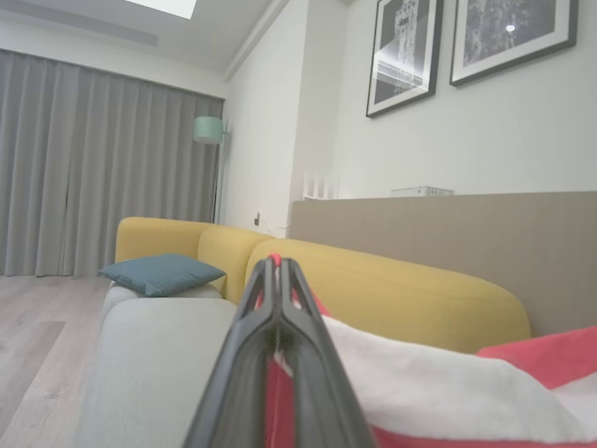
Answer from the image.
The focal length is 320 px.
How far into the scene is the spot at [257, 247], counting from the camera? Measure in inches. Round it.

61

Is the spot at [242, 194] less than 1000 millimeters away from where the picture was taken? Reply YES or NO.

NO.

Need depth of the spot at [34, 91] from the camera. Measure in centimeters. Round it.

282

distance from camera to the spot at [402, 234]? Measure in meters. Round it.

1.13

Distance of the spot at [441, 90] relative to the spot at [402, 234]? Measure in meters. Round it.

0.71

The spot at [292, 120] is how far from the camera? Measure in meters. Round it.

1.98

